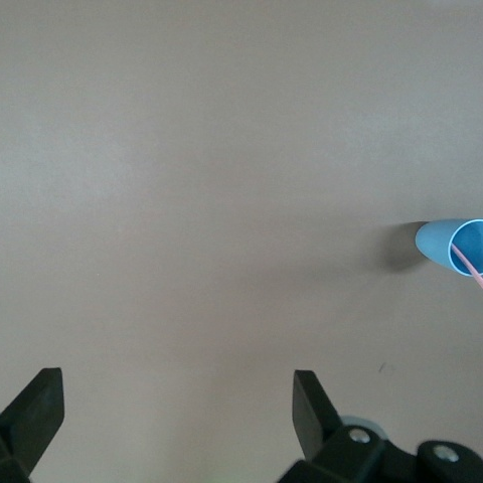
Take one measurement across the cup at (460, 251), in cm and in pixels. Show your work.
Actual span ≈ 7.6 cm
Edges: (459, 219), (461, 274)
Span in the image = sqrt((461 - 459)^2 + (274 - 219)^2) = 55 px
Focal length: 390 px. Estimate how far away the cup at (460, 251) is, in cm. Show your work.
Depth = focal length * actual span / span in the image = 390 * 7.6 / 55 = 53.9 cm
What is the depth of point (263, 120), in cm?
59.3
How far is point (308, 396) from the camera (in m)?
0.129
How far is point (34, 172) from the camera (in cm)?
59.9
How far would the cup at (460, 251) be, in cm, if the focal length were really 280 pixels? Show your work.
Depth = focal length * actual span / span in the image = 280 * 7.6 / 55 = 38.7 cm
